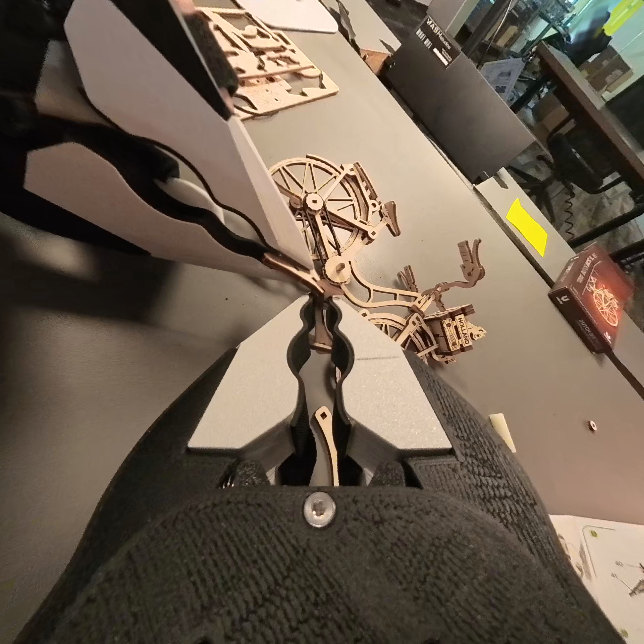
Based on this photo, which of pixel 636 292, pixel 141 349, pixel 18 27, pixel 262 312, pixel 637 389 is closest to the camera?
pixel 18 27

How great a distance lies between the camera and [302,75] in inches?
11.12

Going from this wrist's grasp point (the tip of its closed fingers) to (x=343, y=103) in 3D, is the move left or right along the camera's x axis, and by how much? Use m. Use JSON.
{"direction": "right", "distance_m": 0.025}

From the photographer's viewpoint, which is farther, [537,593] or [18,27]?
[18,27]

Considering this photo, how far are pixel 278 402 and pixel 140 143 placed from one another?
0.11m

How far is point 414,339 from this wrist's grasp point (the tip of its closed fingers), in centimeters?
7.1

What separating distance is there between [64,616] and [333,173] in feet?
0.66

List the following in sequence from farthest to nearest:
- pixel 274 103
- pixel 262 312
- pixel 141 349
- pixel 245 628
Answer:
pixel 274 103, pixel 262 312, pixel 141 349, pixel 245 628

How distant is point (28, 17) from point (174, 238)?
0.203ft

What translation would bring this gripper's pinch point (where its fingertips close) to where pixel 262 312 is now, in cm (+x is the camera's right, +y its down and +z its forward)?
(-3.5, 0.8, 0.7)

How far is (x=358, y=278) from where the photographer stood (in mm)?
172

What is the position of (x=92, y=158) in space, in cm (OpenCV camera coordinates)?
(-7.5, -5.4, 8.8)

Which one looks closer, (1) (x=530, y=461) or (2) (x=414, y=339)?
(2) (x=414, y=339)

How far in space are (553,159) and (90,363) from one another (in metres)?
3.07

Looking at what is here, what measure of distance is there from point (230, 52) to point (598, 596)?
49.3 centimetres

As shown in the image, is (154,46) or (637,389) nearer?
(154,46)

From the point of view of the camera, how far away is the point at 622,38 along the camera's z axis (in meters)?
3.65

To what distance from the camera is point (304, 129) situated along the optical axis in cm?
24.9

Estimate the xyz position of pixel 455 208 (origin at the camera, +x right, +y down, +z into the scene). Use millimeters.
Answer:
(161, -136, 324)

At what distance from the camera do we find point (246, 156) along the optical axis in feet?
0.31

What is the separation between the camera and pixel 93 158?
0.291 feet

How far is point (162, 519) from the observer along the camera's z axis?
0.05m

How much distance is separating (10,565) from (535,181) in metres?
3.20

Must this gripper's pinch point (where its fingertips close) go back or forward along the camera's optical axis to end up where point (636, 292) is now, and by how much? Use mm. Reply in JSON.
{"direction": "forward", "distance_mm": 2822}

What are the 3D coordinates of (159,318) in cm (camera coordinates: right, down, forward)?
(-8.1, -0.2, 13.4)

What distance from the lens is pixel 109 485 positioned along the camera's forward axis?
99mm

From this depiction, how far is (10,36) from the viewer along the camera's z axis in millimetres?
72
